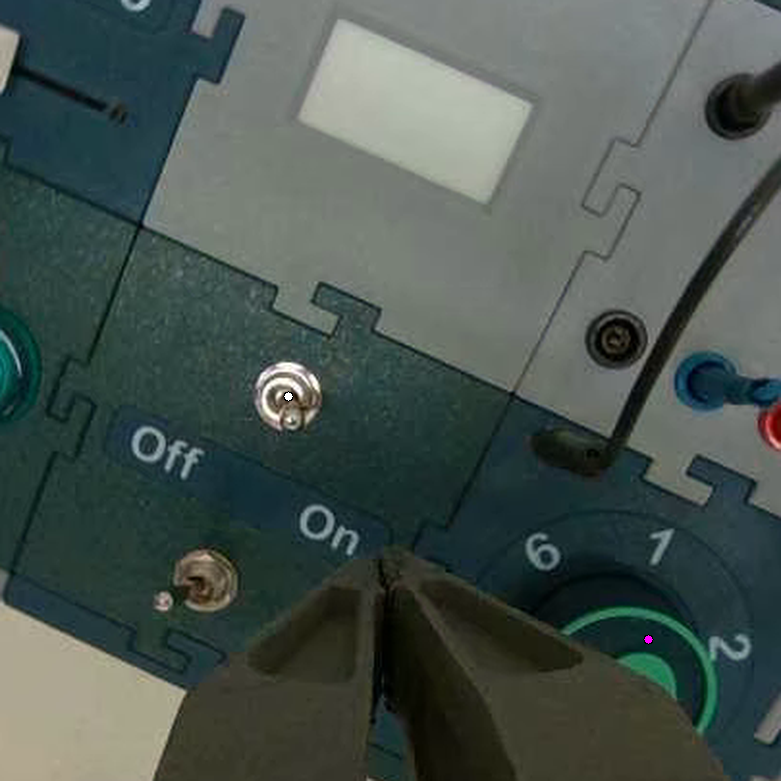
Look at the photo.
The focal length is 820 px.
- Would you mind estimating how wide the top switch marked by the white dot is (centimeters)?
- About 1.7 cm
